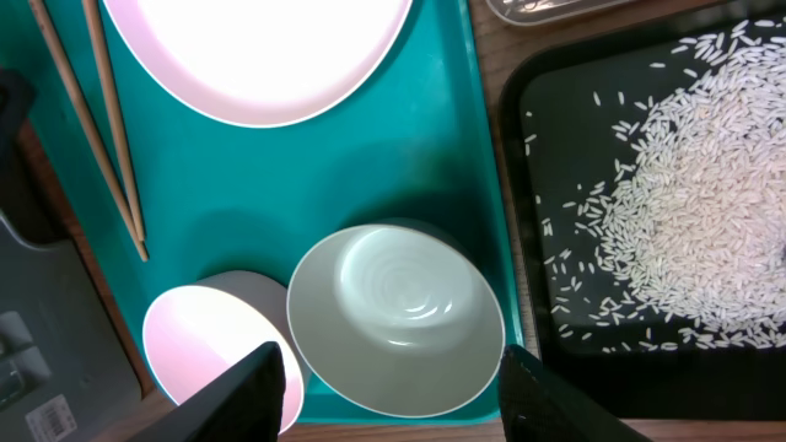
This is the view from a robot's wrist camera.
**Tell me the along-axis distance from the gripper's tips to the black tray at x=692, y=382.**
Roughly 96 millimeters

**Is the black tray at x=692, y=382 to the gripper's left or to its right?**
Right

